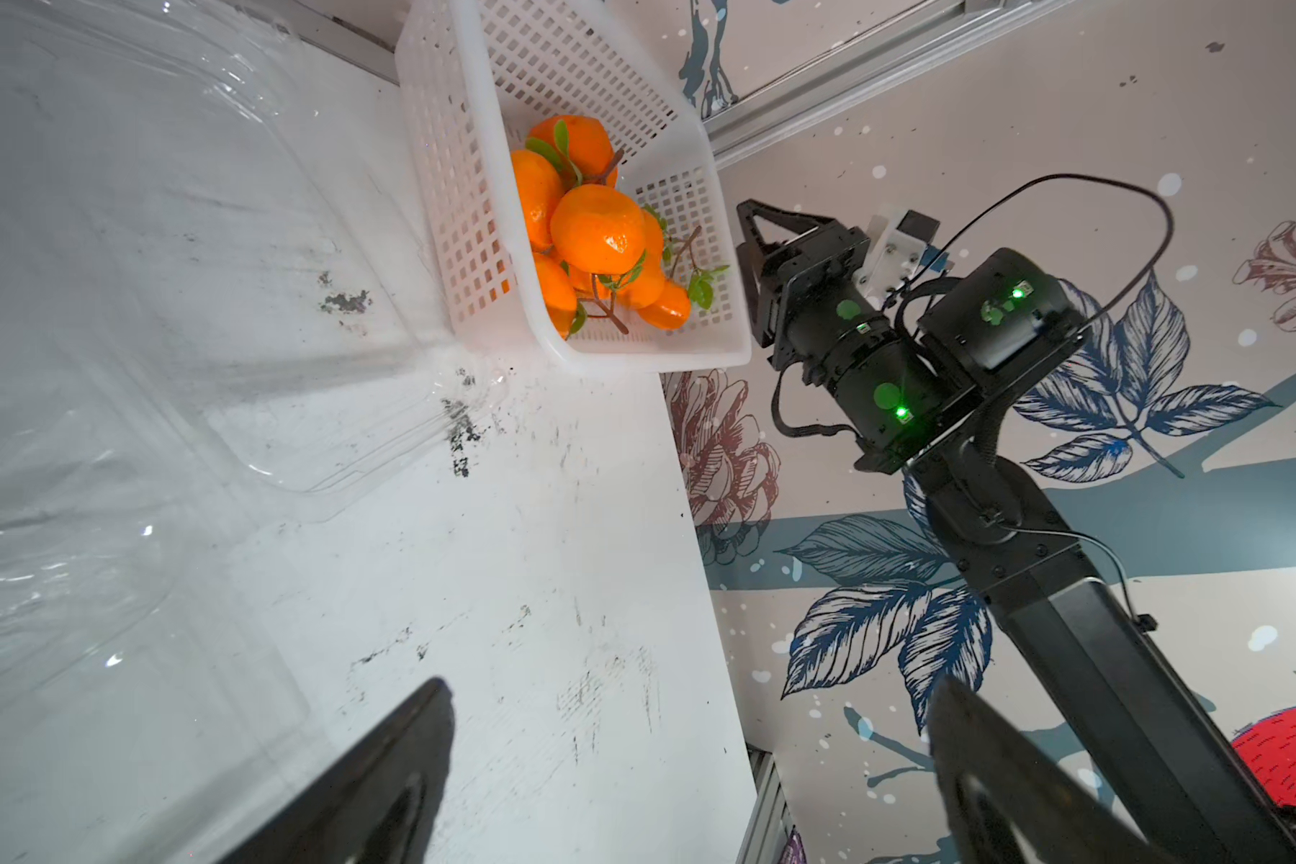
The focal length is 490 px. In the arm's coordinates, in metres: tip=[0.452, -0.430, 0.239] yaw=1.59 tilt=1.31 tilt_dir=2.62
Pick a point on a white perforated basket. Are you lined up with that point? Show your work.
White perforated basket: pixel (578, 58)
Going straight down, the gripper lands at: (179, 704)
Gap right in the image ≈ 0.046 m
Gap up in the image ≈ 0.427 m
Image right, in the arm's axes = (cos(yaw), sin(yaw)) = (cos(1.59), sin(1.59)) = (-0.019, 1.000)
Image up, in the arm's axes = (-sin(yaw), cos(yaw)) = (-1.000, -0.019)
Move = gap right · image right + gap up · image up = 0.046 · (-0.019, 1.000) + 0.427 · (-1.000, -0.019) = (-0.428, 0.038) m
Target = tip + move = (0.452, -0.430) + (-0.428, 0.038) = (0.024, -0.392) m
Length of the move = √((-0.428)² + 0.038²) = 0.430 m
Lined up (within 0.02 m)? 0.430 ≥ 0.02, so no
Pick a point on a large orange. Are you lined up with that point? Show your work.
Large orange: pixel (587, 142)
Going straight down, the gripper lands at: (179, 704)
Gap right in the image ≈ 0.073 m
Gap up in the image ≈ 0.365 m
Image right, in the arm's axes = (cos(yaw), sin(yaw)) = (cos(1.59), sin(1.59)) = (-0.019, 1.000)
Image up, in the arm's axes = (-sin(yaw), cos(yaw)) = (-1.000, -0.019)
Move = gap right · image right + gap up · image up = 0.073 · (-0.019, 1.000) + 0.365 · (-1.000, -0.019) = (-0.366, 0.066) m
Target = tip + move = (0.452, -0.430) + (-0.366, 0.066) = (0.086, -0.364) m
Length of the move = √((-0.366)² + 0.066²) = 0.372 m
Lined up (within 0.02 m)? 0.372 ≥ 0.02, so no
